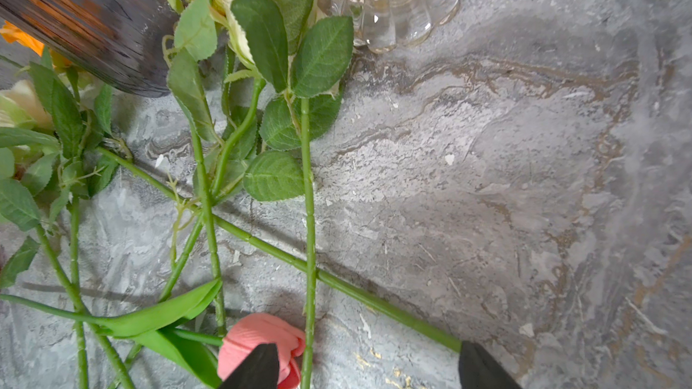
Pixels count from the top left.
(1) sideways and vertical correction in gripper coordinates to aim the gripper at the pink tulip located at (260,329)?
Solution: To line the gripper up with the pink tulip located at (260,329) in its own frame, it should move 0.061 m to the left and 0.039 m down.
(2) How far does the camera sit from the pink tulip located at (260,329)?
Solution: Approximately 0.151 m.
